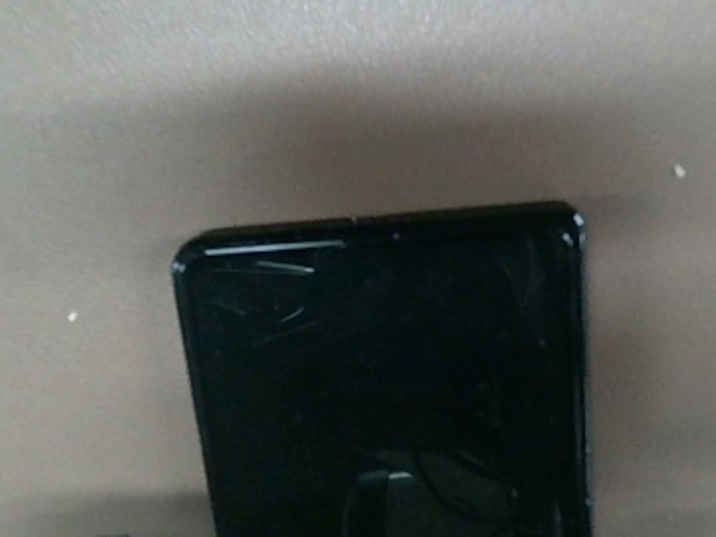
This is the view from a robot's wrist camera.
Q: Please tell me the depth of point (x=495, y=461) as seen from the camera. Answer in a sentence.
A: The range from the camera to point (x=495, y=461) is 5.2 in.
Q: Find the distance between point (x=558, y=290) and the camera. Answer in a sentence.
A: Point (x=558, y=290) is at a depth of 4.9 in.
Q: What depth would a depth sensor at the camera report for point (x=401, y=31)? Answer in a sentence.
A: The camera is separated from point (x=401, y=31) by 5.1 in.
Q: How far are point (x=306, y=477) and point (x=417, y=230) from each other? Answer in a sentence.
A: The segment joining point (x=306, y=477) and point (x=417, y=230) has a length of 1.9 in.
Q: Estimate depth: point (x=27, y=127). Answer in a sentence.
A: The estimated depth of point (x=27, y=127) from the camera is 5.5 in.
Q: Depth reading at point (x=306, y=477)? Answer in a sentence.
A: From the lens, point (x=306, y=477) is about 5.4 in away.
